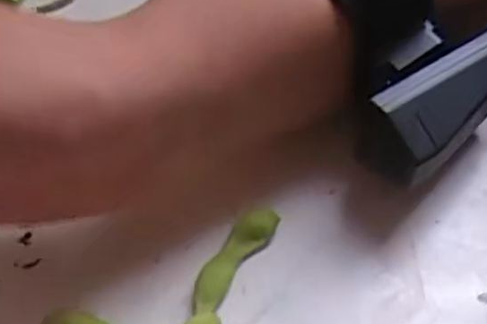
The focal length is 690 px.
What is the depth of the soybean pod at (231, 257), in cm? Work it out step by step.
Opposite edges: (272, 209), (191, 312)
Real size: about 5.0 cm
Size in pixels = sqrt((272 - 191)^2 + (312 - 209)^2) = 131 px
Distance from the camera = focal length * real size / size in pixels = 690 * 5.0 / 131 = 26.3 cm
